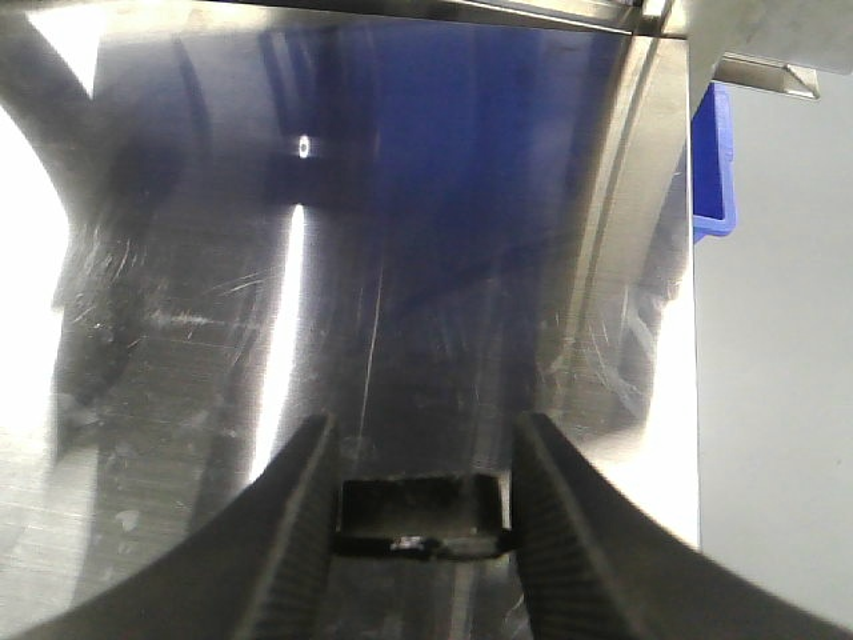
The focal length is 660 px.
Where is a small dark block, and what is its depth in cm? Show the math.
Pixel: (420, 514)
Edges: (420, 477), (425, 560)
Size in pixels = √((425 − 420)² + (560 − 477)²) = 83 px
Physical size ≈ 1.2 cm
Depth = focal length × physical size / size in pixels = 660 × 1.2 / 83 = 9.5 cm
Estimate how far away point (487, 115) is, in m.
0.438
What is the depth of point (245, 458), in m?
0.334
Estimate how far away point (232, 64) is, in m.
0.460
